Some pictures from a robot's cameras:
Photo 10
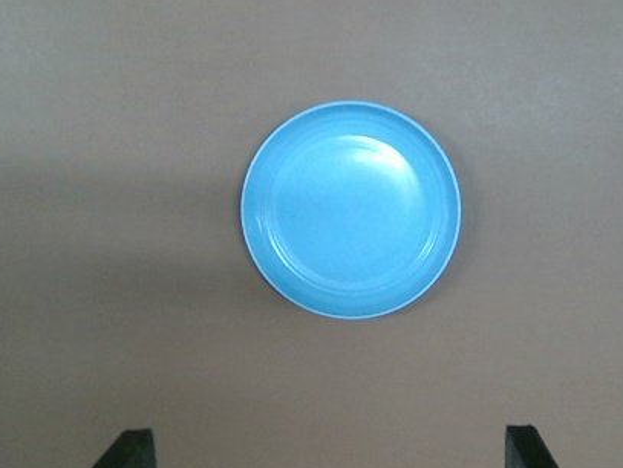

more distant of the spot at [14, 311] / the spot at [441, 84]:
The spot at [14, 311].
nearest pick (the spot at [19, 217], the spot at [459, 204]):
The spot at [459, 204].
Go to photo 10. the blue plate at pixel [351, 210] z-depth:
54.8 cm.
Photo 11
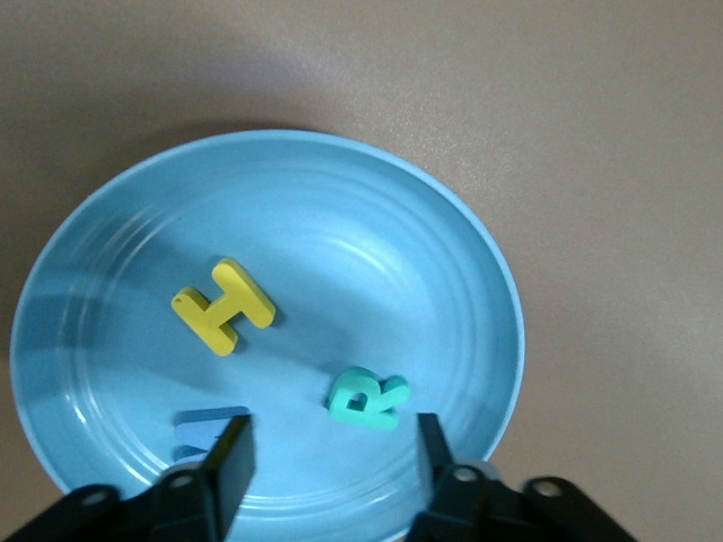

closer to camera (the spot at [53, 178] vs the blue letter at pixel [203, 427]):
The spot at [53, 178].
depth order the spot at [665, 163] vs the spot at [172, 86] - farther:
The spot at [665, 163].
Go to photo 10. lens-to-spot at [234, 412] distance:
59.9 cm.
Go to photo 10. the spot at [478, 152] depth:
52.9 cm.
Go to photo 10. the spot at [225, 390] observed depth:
59.6 cm.
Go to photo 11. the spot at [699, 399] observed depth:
24.1 cm.
